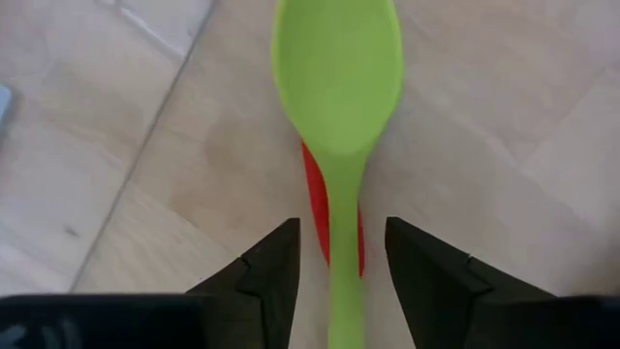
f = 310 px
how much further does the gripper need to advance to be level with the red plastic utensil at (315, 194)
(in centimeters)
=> 1.1
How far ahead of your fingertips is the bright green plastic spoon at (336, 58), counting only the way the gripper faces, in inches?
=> 0.6
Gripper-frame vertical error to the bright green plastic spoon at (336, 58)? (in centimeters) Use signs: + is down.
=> -5.6
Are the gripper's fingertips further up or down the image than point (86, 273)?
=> up
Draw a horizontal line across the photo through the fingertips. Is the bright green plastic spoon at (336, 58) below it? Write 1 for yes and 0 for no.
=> 0
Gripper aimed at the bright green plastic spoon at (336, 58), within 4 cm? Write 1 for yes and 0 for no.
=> 0
